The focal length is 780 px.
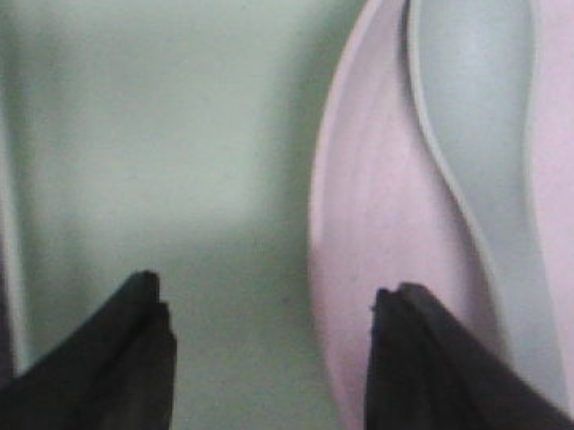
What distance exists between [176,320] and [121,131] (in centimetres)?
4.4

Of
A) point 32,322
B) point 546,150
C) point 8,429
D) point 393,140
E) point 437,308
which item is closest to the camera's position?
point 8,429

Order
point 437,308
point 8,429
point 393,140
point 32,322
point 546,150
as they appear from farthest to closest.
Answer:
point 546,150 → point 393,140 → point 32,322 → point 437,308 → point 8,429

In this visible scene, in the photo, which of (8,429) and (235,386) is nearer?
(8,429)

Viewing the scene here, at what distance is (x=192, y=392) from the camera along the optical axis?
172 millimetres

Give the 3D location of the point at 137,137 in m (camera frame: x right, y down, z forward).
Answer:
(-0.034, -0.018, 0.176)

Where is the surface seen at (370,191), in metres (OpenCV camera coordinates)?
(0.020, -0.005, 0.184)

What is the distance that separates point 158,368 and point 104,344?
0.017 meters

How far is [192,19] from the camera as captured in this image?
0.183 m

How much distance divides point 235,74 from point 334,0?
0.033 m

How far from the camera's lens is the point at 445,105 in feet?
0.614

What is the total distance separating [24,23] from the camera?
17.0cm

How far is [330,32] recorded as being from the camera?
0.193m

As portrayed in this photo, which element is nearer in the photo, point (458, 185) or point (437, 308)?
point (437, 308)

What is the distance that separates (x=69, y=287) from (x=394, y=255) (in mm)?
74

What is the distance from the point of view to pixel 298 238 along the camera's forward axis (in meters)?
0.184

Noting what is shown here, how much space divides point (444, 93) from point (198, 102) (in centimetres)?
5.9

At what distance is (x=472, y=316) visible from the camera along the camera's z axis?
0.635 feet

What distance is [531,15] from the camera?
0.642 ft

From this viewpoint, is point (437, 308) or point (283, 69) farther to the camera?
point (283, 69)

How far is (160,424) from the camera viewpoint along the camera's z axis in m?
0.115

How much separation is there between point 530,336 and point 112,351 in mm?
132

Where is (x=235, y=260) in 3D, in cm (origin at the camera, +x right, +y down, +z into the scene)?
(-1.2, 1.0, 17.8)
